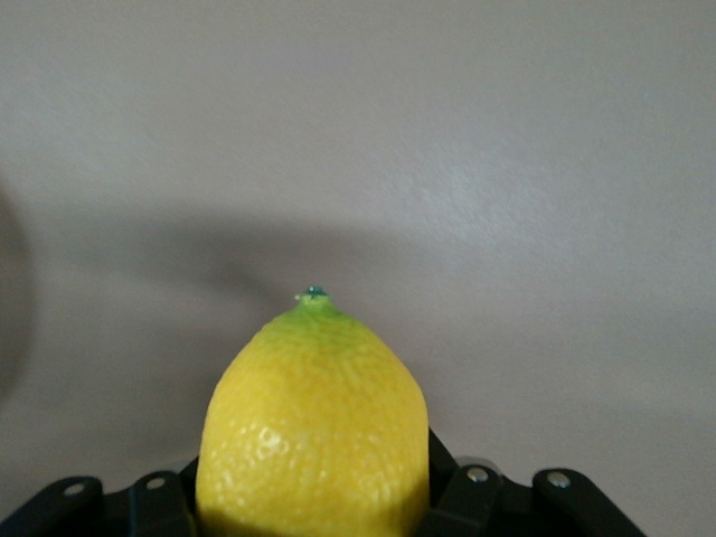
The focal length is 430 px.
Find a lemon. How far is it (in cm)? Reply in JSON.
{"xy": [314, 448], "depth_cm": 9.4}
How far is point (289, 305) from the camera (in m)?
0.224
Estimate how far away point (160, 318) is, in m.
0.226
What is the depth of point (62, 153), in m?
0.218
